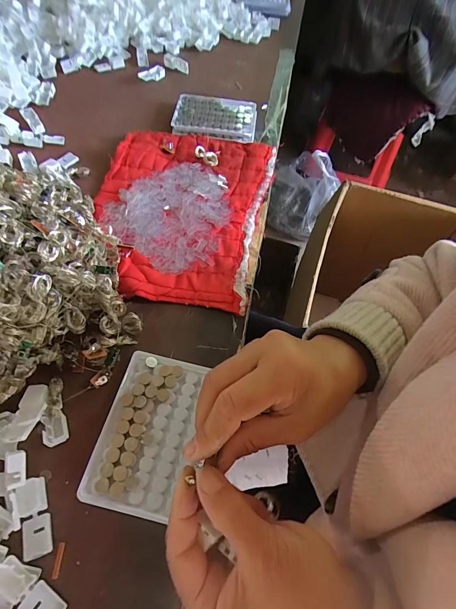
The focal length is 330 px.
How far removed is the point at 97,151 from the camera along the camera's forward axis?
19.18 inches

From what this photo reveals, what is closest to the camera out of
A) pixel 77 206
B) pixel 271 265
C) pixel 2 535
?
pixel 2 535

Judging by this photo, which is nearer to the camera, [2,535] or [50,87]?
[2,535]

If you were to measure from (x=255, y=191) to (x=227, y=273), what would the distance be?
14.5cm

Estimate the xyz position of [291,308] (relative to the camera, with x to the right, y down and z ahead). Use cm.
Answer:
(17.6, 1.0, 90.9)

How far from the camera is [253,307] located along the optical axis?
1.045 metres

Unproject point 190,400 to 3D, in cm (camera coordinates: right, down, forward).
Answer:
(-3.6, 9.0, 31.0)

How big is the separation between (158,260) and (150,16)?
0.622m

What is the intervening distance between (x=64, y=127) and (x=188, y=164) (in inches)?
8.83

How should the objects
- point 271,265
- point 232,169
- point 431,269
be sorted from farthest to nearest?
point 271,265 > point 232,169 > point 431,269

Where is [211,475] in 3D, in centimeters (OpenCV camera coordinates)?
(-1.0, 10.1, 19.5)

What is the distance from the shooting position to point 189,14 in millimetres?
716

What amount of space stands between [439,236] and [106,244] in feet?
2.714

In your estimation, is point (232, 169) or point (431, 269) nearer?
point (431, 269)

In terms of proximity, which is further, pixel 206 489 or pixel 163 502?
pixel 163 502

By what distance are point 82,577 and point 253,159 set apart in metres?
0.511

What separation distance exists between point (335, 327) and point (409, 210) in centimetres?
70.5

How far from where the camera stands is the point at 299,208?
4.588 feet

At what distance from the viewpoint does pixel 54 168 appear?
0.451m

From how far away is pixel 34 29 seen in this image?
62.0 cm

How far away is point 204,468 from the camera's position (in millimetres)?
197

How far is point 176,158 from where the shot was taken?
0.494 meters

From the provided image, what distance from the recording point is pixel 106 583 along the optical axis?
24.4 cm
